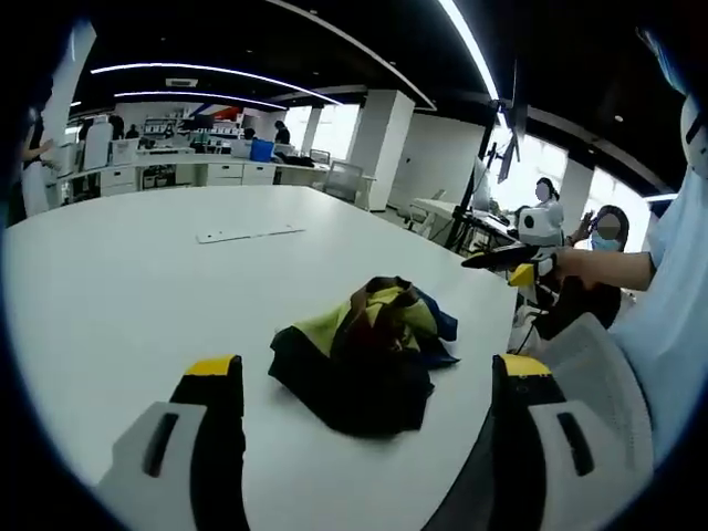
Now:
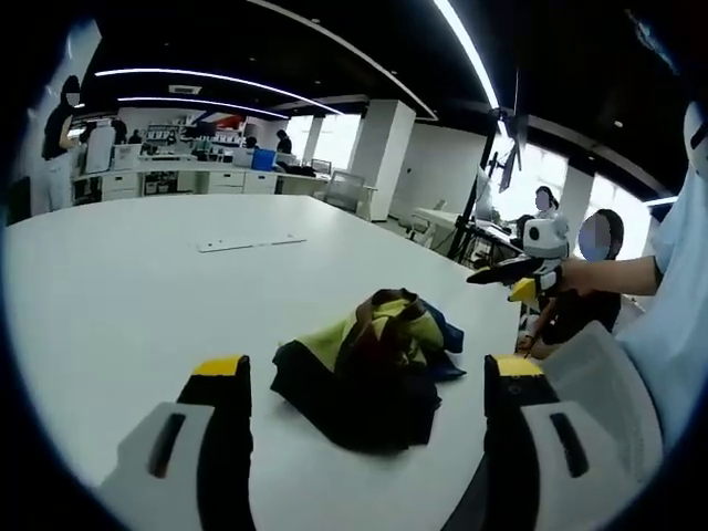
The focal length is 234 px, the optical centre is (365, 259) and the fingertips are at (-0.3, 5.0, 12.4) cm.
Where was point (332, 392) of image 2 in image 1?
[328, 377]
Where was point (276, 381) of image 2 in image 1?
[273, 366]
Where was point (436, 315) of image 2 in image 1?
[430, 303]
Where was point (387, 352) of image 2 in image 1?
[381, 338]
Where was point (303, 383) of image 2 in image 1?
[300, 368]
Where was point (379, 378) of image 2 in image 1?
[373, 364]
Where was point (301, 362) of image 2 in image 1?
[298, 347]
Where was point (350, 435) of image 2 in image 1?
[345, 420]
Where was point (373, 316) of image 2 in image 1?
[367, 304]
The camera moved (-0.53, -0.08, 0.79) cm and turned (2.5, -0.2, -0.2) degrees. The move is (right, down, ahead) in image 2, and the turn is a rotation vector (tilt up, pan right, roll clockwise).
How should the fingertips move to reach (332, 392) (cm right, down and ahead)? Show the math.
In image 1: (328, 377)
Lens distortion: too large to triangulate
Estimated depth ≈ 19.1 cm
Right of the camera ≈ -3.0 cm
Down from the camera ≈ 12.5 cm
From the fingertips = (right, down, depth) − fingertips = (-3.0, 12.5, 19.1) − (-0.3, 5.0, 12.4) = (-2.7, 7.5, 6.7) cm
Between the fingers? no
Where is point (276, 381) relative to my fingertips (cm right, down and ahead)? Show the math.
In image 1: (273, 366)
Lens distortion: too large to triangulate
Estimated depth ≈ 18.8 cm
Right of the camera ≈ -8.5 cm
Down from the camera ≈ 11.6 cm
From the fingertips = (right, down, depth) − fingertips = (-8.5, 11.6, 18.8) − (-0.3, 5.0, 12.4) = (-8.2, 6.6, 6.4) cm
Between the fingers? no
